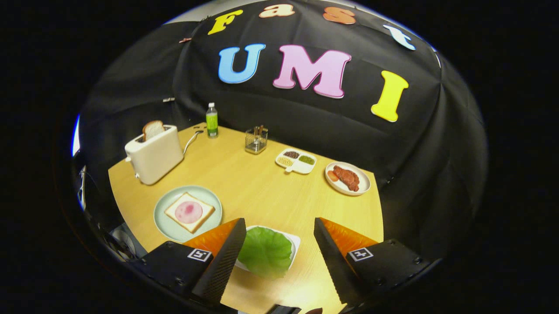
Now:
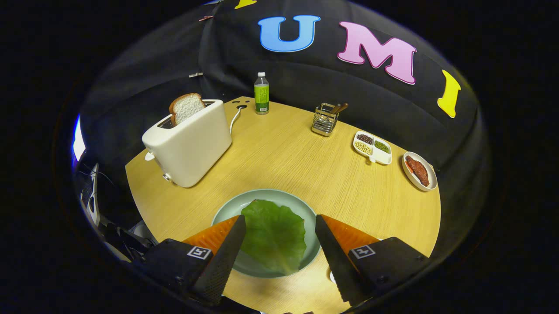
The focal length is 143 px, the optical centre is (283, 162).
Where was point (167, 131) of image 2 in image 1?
[140, 144]
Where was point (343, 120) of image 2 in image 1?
[279, 140]
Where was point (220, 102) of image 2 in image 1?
[174, 128]
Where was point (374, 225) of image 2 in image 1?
[277, 220]
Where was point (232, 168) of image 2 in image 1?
[179, 175]
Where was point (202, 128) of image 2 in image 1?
[161, 145]
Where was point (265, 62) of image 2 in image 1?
[220, 92]
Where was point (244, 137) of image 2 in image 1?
[193, 155]
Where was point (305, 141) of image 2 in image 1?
[237, 158]
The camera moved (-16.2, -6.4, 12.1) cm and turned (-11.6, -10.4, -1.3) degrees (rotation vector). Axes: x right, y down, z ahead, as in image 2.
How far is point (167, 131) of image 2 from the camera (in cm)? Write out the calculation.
Same point in image 1: (140, 144)
Lens distortion: too large to triangulate
Estimated depth ≈ 21.0 cm
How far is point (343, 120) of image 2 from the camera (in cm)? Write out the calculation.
Same point in image 1: (279, 140)
Lens distortion: too large to triangulate
Estimated depth ≈ 61.8 cm
